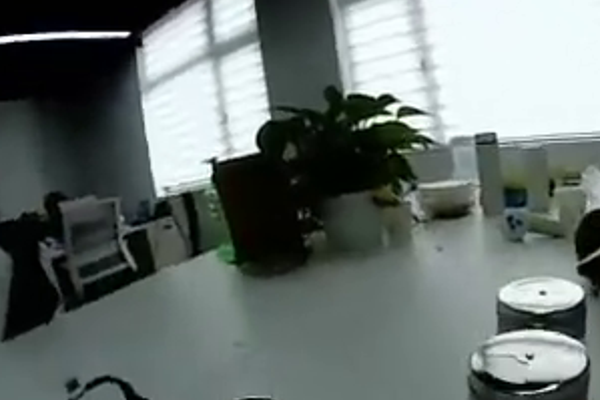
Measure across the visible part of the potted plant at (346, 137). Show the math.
Physical size ≈ 28.1 cm
Opposite edges: (307, 208), (369, 97)
Apparent size = √((369 - 307)² + (208 - 97)²) = 127 px
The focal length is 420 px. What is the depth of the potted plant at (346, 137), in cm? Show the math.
Depth = focal length · physical size / apparent size = 420 · 28.1 / 127 = 92.9 cm
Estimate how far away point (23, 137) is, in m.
3.728
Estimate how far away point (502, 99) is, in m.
2.179
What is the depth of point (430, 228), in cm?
107.7
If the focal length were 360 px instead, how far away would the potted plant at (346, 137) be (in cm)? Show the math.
Depth = focal length · physical size / apparent size = 360 · 28.1 / 127 = 79.7 cm
